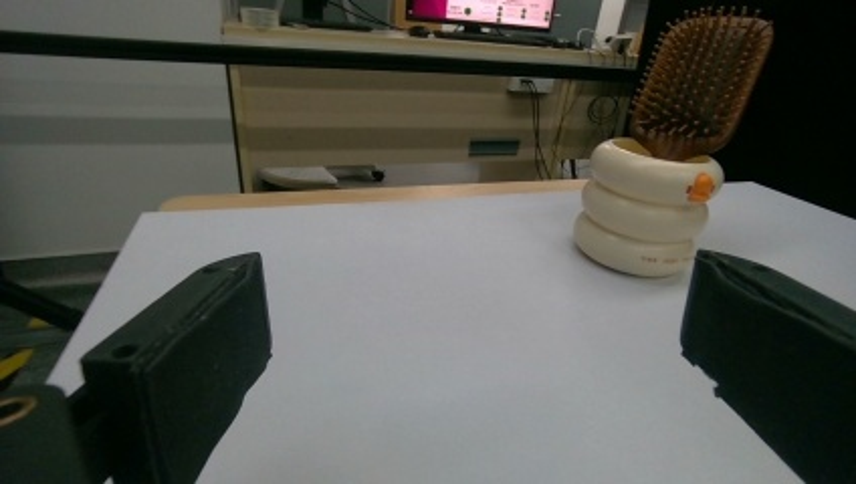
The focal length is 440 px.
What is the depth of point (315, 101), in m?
1.388
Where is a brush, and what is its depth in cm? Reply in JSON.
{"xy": [711, 47], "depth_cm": 35.9}
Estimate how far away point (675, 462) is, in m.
0.207
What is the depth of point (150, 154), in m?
1.254
